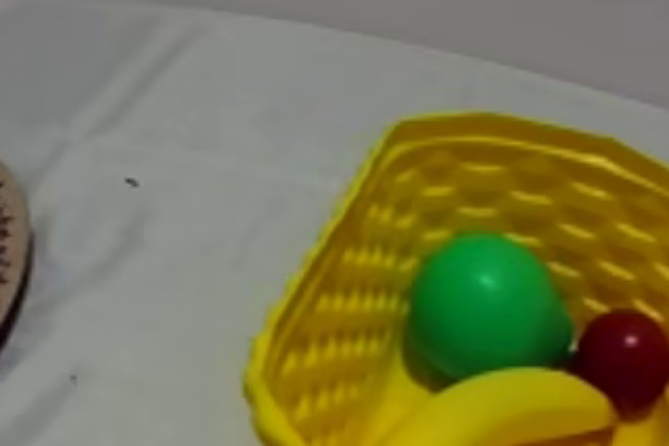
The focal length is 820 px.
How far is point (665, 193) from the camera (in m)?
0.348
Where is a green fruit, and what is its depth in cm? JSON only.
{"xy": [488, 319], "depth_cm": 33.9}
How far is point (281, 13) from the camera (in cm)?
63.4
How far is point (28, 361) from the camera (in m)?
0.343
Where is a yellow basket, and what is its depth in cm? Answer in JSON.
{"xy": [644, 241], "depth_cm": 36.6}
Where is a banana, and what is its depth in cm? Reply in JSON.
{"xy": [521, 405], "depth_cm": 33.3}
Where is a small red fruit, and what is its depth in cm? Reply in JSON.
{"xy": [619, 363], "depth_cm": 35.4}
